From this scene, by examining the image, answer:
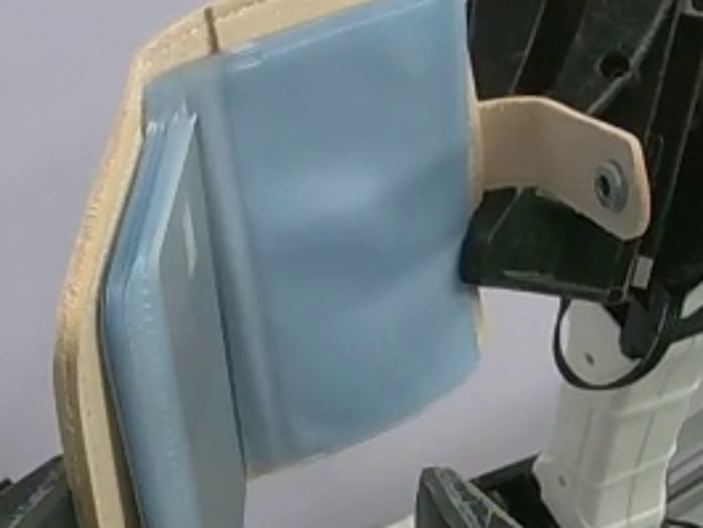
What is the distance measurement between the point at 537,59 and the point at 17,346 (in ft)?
1.921

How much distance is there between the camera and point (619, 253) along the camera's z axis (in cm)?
30.0

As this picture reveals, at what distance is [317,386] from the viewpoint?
0.223m

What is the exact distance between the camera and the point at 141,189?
154 mm

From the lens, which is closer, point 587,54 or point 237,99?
point 237,99

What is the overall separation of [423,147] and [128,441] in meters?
0.110

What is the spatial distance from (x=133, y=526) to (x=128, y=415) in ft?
0.058

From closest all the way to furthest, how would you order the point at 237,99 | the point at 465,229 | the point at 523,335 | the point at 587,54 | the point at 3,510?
the point at 3,510, the point at 237,99, the point at 465,229, the point at 587,54, the point at 523,335

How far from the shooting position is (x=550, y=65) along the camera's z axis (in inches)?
11.89

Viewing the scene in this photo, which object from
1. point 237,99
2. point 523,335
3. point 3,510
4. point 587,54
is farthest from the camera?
point 523,335

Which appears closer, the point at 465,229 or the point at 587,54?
the point at 465,229

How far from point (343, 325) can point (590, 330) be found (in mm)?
294

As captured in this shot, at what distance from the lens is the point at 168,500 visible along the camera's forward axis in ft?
0.465

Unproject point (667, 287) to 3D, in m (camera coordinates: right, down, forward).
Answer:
(0.123, 0.010, 0.416)

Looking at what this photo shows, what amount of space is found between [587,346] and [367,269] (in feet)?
0.986

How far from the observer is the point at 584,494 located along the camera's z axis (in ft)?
1.867

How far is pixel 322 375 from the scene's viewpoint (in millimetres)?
223

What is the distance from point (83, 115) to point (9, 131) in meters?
0.055

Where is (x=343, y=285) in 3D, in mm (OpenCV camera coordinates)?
(-2, 5, 221)

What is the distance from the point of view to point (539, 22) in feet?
0.994

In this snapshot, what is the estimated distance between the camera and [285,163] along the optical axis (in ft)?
0.666

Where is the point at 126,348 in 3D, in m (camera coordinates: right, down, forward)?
(-0.029, 0.011, 0.133)

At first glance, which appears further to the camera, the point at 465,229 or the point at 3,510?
the point at 465,229
